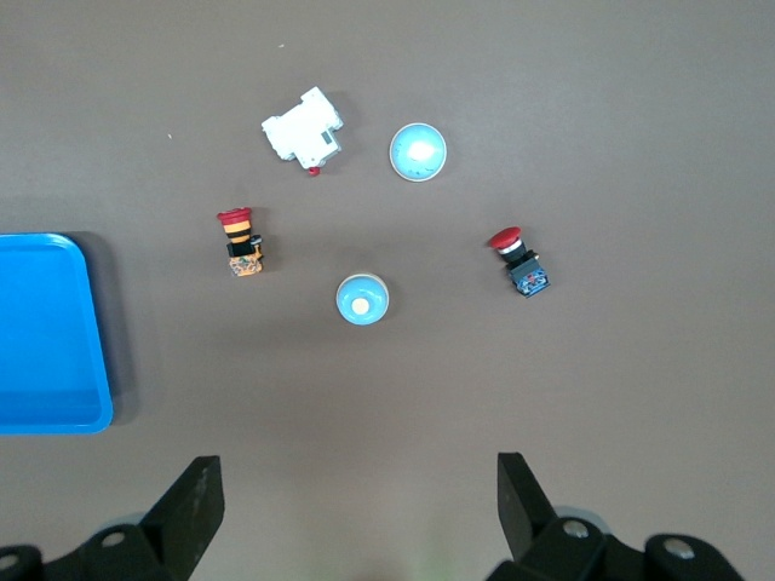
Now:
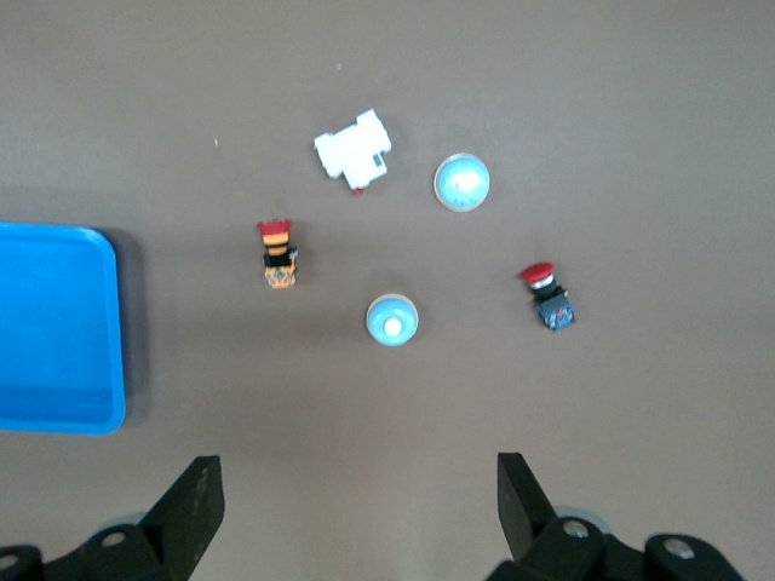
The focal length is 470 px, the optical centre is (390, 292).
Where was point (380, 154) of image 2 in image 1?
[329, 131]
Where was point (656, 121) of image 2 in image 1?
[616, 68]
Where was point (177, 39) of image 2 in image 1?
[120, 36]
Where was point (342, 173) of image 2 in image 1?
[293, 155]
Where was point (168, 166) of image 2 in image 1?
[127, 164]
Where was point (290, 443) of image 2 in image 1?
[275, 430]
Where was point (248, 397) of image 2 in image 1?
[230, 387]
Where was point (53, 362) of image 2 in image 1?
[41, 367]
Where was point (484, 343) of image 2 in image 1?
[459, 315]
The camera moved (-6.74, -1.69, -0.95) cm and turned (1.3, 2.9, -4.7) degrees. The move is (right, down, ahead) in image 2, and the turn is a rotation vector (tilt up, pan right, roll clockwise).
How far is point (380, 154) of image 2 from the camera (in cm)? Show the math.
Match in image 1: (329, 131)
Lens distortion: small
With the camera's turn undone = (329, 131) rotated by (-1.3, -2.9, 4.7) degrees = (318, 136)
Shift in x = 318 - 380 = -62 px
Pixels from centre = 318 - 390 = -72 px
Depth = (focal length * move right - pixels from centre * move ahead) / shift = (470 * (-6.74) - (-72) * (-0.95)) / (-62) = (-3167.8 - 68.4) / (-62) = -3236.2 / (-62) = 52.2 cm
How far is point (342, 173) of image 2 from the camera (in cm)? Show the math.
Match in image 1: (293, 155)
Lens distortion: small
With the camera's turn undone = (293, 155) rotated by (-1.3, -2.9, 4.7) degrees = (280, 157)
Shift in x = 280 - 342 = -62 px
Pixels from centre = 280 - 390 = -110 px
Depth = (focal length * move right - pixels from centre * move ahead) / shift = (470 * (-6.74) - (-110) * (-0.95)) / (-62) = (-3167.8 - 104.5) / (-62) = -3272.3 / (-62) = 52.8 cm
